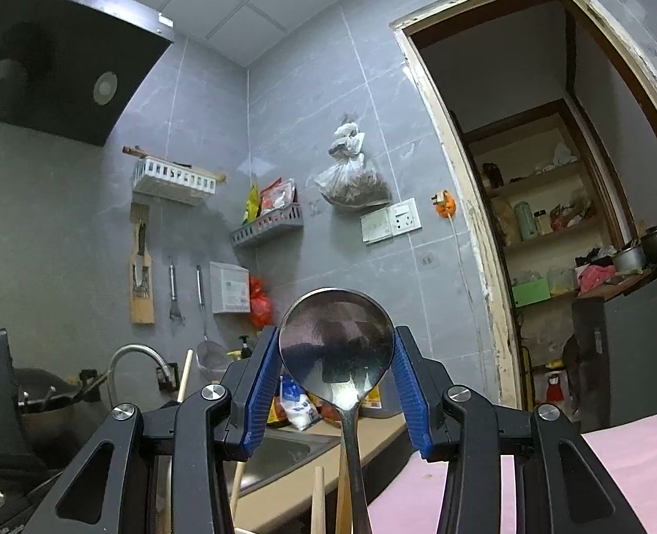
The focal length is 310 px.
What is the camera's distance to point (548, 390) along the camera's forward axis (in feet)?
4.091

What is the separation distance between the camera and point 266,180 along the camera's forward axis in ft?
3.779

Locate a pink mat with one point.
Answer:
(639, 472)

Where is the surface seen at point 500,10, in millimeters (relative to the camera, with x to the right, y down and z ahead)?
(636, -934, 715)

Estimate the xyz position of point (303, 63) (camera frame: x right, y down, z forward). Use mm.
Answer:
(-107, -851, 1108)

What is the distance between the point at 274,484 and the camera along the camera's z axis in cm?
41.1

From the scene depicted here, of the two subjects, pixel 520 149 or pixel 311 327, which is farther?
pixel 520 149

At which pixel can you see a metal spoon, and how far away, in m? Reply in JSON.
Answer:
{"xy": [336, 345], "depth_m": 0.112}

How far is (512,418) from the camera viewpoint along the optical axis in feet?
0.222

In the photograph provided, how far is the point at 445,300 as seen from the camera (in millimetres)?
737

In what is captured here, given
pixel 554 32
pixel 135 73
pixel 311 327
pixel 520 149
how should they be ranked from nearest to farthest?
pixel 311 327, pixel 135 73, pixel 554 32, pixel 520 149

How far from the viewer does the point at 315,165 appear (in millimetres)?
1013

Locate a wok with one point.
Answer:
(36,401)

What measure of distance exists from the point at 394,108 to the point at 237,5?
889mm

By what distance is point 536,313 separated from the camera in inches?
63.59

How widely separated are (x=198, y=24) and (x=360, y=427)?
5.402 feet

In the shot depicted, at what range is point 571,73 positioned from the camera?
113.1cm

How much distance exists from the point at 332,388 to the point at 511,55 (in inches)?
82.39

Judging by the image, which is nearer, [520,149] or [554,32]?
[554,32]

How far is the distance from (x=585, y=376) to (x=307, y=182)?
1475 mm
